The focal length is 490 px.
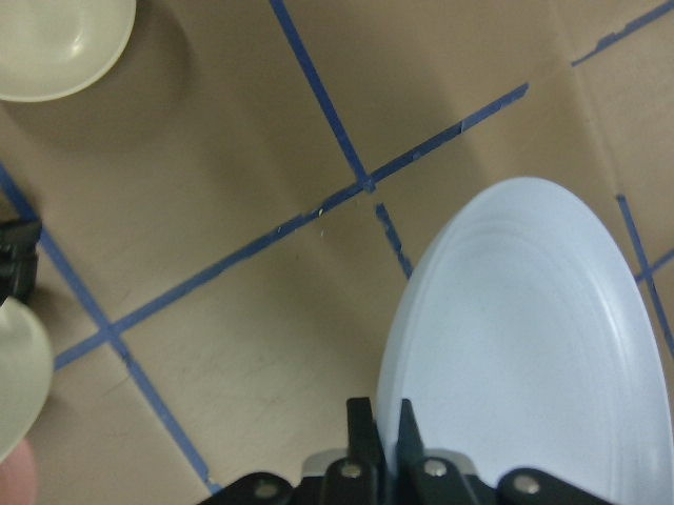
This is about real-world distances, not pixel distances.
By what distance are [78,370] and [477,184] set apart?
0.383 m

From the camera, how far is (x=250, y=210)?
0.412m

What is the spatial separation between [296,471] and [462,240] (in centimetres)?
35.8

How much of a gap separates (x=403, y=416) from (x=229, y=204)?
0.303m

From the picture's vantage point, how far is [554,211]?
8.40 inches

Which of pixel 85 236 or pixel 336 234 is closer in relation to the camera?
pixel 85 236

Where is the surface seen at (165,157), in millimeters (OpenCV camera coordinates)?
(-140, -74, 386)

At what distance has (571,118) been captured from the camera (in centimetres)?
48.0

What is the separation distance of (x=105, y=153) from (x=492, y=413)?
32.7 cm

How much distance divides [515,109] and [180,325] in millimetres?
360

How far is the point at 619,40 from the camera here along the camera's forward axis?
18.80 inches

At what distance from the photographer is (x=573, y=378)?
234 mm

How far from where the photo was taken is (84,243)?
381mm

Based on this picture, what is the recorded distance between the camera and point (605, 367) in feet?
0.782

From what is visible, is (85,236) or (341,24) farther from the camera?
(341,24)

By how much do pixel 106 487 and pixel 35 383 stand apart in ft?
0.475

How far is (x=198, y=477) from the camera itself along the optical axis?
44.3 cm

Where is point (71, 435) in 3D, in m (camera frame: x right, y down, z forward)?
(-0.226, 0.151, 0.404)

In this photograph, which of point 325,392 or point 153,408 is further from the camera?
point 325,392

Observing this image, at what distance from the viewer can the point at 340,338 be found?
1.498 ft

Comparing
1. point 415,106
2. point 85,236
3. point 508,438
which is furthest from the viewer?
point 415,106

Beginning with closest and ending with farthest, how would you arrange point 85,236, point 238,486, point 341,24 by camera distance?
point 238,486 → point 85,236 → point 341,24

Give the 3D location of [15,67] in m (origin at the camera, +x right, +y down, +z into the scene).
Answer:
(-0.230, -0.128, 0.341)
